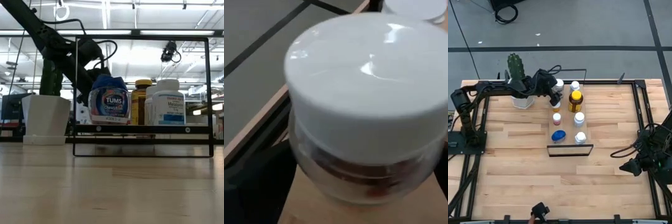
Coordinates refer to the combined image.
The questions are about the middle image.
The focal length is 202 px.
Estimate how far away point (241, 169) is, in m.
0.068
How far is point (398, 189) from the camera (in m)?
0.082
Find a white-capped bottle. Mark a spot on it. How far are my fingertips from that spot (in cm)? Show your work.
Where the fingertips would meet: pixel (368, 149), depth ≈ 11.0 cm
White-capped bottle: pixel (373, 106), depth ≈ 5.5 cm
Forward = object depth − fingertip depth = 5.5 − 11.0 = -5.5 cm
Right of the fingertips ≈ -0.4 cm
Down from the fingertips ≈ -2.1 cm
Total distance = √(forward² + right² + down²) = √((-5.5)² + (-0.4)² + (-2.1)²) = 5.9 cm
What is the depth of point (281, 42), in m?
1.572
